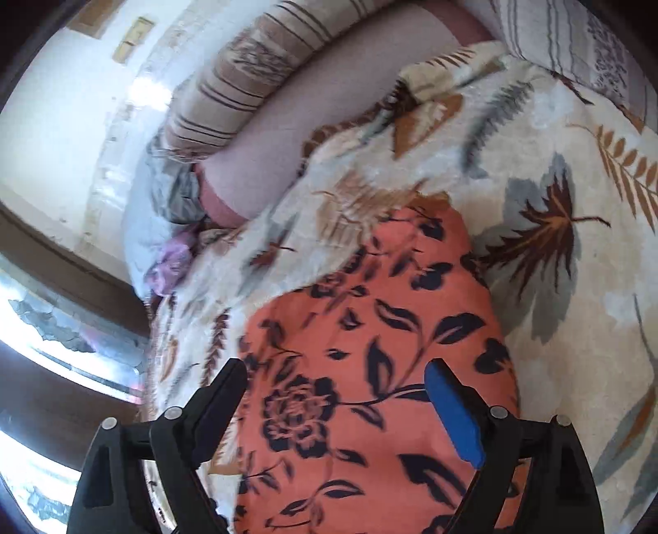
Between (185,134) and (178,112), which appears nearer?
(178,112)

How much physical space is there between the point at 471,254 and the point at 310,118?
0.404 meters

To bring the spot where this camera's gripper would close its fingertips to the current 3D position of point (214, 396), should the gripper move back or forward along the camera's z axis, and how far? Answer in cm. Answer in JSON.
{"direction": "back", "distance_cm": 5.0}

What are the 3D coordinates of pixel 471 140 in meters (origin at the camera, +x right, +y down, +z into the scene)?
(0.162, -0.175, 0.226)

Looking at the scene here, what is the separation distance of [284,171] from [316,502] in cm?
52.8

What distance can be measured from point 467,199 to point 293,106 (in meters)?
0.374

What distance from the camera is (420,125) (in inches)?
11.85

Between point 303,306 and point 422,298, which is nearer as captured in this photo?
point 422,298

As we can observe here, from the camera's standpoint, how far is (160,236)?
59.3 centimetres

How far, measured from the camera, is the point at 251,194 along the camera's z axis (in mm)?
513

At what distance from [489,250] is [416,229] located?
69 mm

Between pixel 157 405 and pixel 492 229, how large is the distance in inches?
30.38

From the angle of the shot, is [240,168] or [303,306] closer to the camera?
[303,306]

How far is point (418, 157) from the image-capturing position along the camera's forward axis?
0.904 ft

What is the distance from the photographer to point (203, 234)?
0.607 meters

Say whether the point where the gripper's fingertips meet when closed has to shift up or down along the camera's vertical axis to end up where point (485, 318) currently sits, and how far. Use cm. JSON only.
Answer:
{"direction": "up", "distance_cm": 2.0}

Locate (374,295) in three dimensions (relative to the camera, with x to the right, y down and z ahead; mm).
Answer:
(29, 4, 176)

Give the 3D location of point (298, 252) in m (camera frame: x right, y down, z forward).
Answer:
(-0.048, -0.051, 0.346)

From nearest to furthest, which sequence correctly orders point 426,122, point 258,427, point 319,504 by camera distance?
point 319,504, point 258,427, point 426,122

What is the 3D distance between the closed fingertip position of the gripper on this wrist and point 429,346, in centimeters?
5.5

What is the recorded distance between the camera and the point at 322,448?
0.148 meters

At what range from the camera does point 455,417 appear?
7.5cm

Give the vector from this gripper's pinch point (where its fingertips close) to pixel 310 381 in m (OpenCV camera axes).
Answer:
(-0.018, 0.033, 0.051)

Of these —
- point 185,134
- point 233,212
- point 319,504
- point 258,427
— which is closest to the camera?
point 319,504

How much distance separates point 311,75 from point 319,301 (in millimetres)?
422

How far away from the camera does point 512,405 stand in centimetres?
9.8

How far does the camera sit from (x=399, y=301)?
0.522 feet
